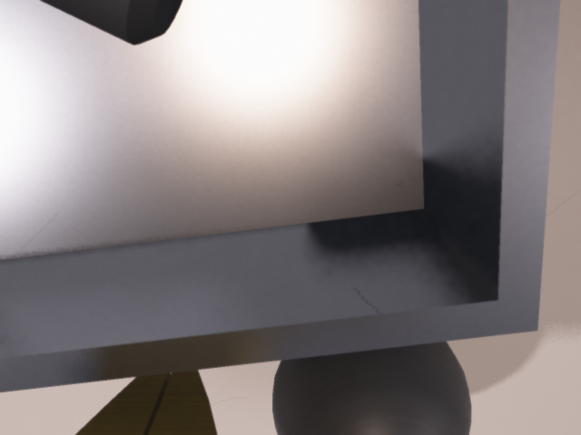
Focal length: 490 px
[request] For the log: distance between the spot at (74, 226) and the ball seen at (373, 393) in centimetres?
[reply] 6.9 cm.
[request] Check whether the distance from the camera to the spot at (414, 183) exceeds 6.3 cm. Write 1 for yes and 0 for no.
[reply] 1
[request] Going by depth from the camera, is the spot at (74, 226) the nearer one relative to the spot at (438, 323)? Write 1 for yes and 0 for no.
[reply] 0
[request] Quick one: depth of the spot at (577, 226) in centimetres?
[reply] 11.0 cm.
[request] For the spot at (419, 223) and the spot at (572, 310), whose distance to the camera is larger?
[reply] The spot at (572, 310).
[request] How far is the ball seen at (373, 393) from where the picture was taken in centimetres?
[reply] 8.3 cm.
